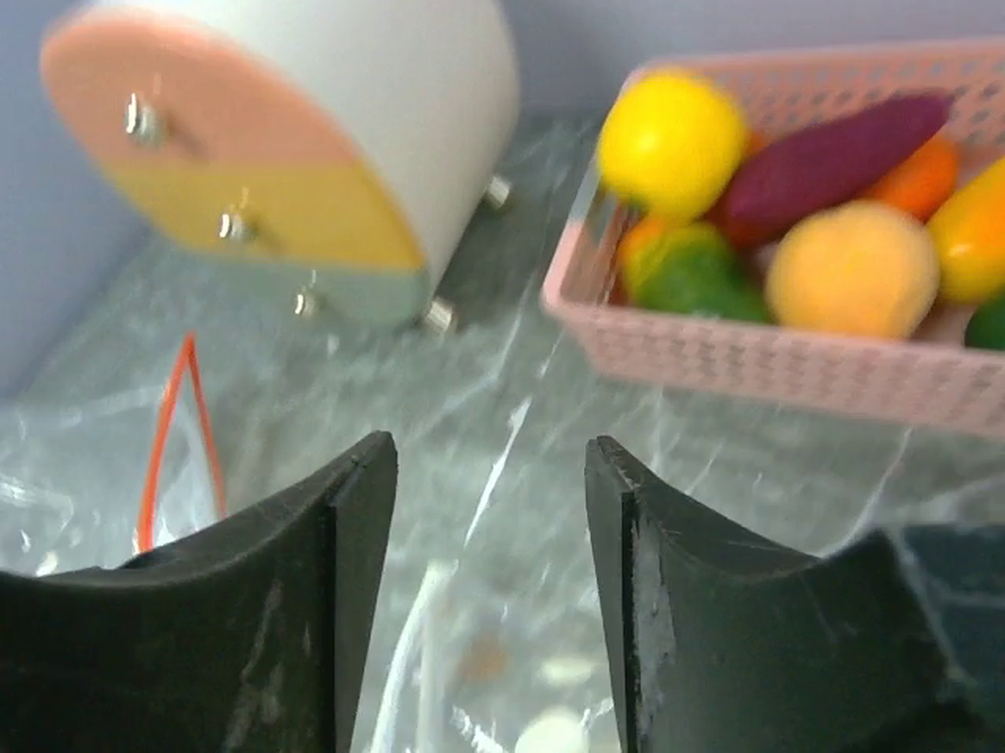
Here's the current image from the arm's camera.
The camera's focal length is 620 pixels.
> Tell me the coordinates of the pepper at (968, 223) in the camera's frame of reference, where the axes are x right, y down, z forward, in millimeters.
(236, -77, 317)
